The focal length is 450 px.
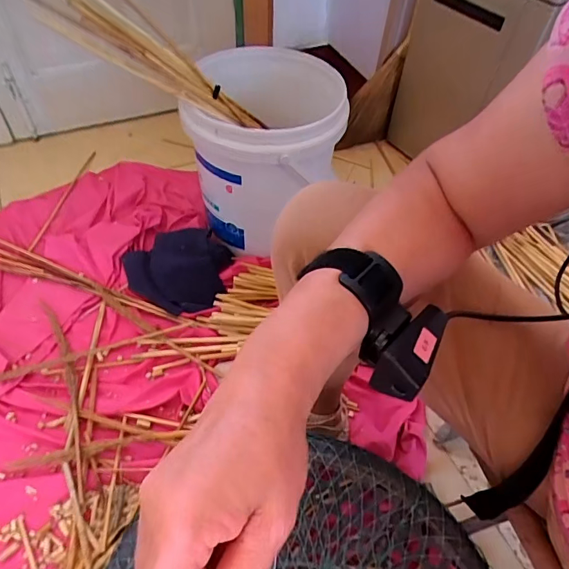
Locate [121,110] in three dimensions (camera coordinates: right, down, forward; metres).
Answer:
(-0.397, -0.424, 1.087)

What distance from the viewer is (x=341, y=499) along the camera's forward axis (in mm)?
449

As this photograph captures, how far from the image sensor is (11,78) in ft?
3.364

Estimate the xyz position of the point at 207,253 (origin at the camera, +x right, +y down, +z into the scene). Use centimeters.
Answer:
(-14.9, -5.9, 86.5)

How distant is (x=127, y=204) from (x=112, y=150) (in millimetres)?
232

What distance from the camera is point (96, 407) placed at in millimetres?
723

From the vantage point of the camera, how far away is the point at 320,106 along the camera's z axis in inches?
35.01

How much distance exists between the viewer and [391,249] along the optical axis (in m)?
0.292

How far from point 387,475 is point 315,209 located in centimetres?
28.0

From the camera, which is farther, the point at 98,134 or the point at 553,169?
the point at 98,134

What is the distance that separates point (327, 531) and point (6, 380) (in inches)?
22.78

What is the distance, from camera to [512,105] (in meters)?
0.270

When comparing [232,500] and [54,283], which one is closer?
[232,500]

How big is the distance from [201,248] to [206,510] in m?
0.730

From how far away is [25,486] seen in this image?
0.645m

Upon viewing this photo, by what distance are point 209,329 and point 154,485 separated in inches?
23.92

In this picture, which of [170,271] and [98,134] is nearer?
[170,271]

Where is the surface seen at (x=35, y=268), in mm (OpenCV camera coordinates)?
(-492, -32, 879)

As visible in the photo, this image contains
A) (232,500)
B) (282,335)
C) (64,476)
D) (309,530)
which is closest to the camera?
(232,500)

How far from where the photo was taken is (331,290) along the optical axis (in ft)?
0.888

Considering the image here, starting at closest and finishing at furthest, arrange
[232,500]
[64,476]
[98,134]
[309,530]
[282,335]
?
[232,500], [282,335], [309,530], [64,476], [98,134]

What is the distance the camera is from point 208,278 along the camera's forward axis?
85.7cm

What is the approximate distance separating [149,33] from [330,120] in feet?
1.053
